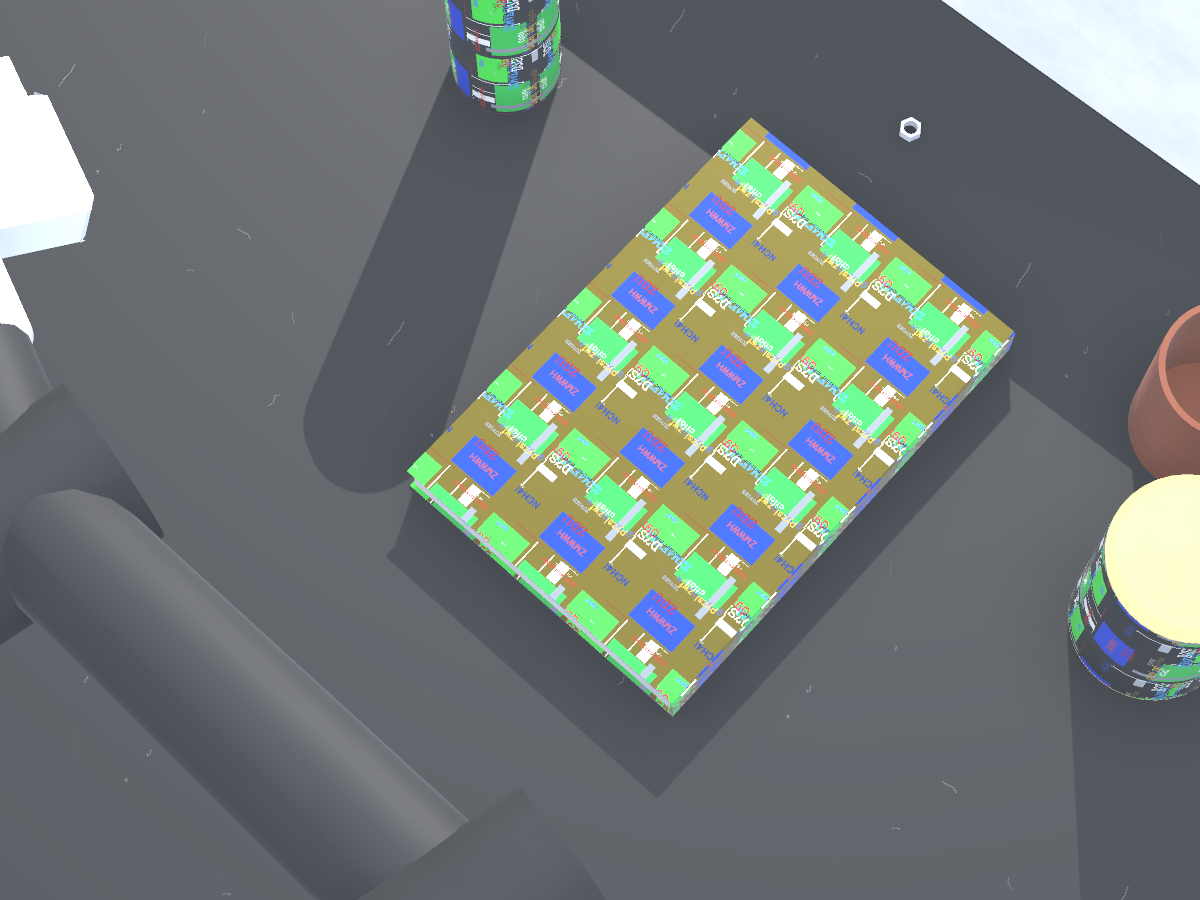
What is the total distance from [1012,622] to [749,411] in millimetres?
154

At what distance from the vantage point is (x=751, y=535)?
4.261 ft

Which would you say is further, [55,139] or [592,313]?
[592,313]

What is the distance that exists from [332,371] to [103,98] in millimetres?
182

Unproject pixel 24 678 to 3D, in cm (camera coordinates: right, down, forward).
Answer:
(-26.1, 10.4, 130.2)

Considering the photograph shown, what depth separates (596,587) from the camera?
50.84 inches

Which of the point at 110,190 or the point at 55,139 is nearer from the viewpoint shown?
the point at 55,139

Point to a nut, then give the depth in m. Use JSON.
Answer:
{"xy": [912, 123], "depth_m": 1.385}

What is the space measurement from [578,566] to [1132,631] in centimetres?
24.9

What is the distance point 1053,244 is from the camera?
1368 millimetres

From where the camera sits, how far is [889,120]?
4.556 ft

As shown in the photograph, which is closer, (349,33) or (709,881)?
(709,881)

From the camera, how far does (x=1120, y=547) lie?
47.48 inches

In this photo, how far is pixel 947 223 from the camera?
1.372 metres

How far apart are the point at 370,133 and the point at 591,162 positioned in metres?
0.108

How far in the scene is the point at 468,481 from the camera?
1.307m

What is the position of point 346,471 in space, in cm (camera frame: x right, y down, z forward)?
(-11.8, 1.0, 133.3)

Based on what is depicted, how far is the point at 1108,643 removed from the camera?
125.0 centimetres
